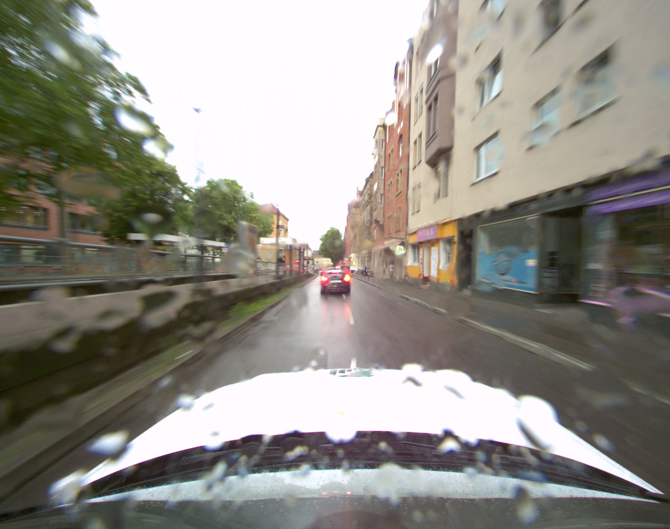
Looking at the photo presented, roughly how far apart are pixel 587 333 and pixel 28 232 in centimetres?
4104

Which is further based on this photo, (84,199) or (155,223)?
(84,199)

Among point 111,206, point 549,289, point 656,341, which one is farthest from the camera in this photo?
point 111,206

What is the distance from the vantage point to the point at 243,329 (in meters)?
6.97

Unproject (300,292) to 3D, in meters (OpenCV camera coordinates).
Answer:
(-2.20, 1.77, 17.61)

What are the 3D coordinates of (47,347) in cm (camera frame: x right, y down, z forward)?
(-268, 77, 266)

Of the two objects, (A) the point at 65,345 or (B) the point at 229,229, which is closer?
(A) the point at 65,345

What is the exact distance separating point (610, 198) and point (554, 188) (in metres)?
1.34

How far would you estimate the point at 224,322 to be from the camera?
21.8 feet

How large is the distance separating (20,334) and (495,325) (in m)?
7.81

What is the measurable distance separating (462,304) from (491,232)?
3.86 metres

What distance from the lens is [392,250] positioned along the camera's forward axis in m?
26.5

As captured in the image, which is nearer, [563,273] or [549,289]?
[549,289]

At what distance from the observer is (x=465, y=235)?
496 inches

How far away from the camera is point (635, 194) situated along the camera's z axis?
5163 millimetres

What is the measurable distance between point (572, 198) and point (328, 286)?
1108 cm

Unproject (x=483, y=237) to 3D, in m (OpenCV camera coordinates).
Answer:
(6.20, -1.12, 11.01)

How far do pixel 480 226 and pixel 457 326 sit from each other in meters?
5.62

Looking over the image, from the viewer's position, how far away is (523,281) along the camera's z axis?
833 cm

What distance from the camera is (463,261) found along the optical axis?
41.4 ft

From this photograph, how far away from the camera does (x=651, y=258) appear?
5.33 metres

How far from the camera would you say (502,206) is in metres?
9.12

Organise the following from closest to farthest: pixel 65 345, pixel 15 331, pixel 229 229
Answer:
pixel 65 345
pixel 15 331
pixel 229 229
